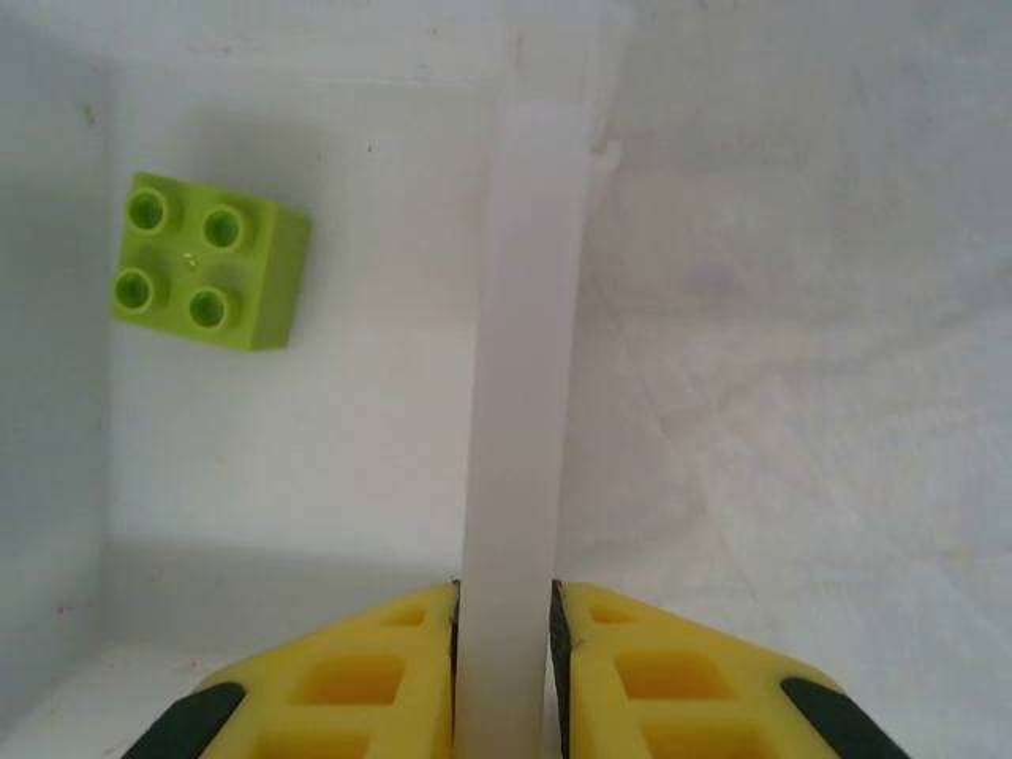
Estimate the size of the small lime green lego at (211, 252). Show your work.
Actual size ≈ 3.2 cm
Edge pixels: (193, 339), (224, 190)
Apparent size = sqrt((224 - 193)^2 + (339 - 190)^2) = 152 px
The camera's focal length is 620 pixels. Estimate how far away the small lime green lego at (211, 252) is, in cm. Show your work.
Depth = focal length * actual size / apparent size = 620 * 3.2 / 152 = 13.1 cm
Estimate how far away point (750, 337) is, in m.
0.141
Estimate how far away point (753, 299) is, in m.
0.139
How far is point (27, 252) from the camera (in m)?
0.136
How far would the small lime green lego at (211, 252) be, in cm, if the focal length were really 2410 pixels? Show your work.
Depth = focal length * actual size / apparent size = 2410 * 3.2 / 152 = 50.7 cm
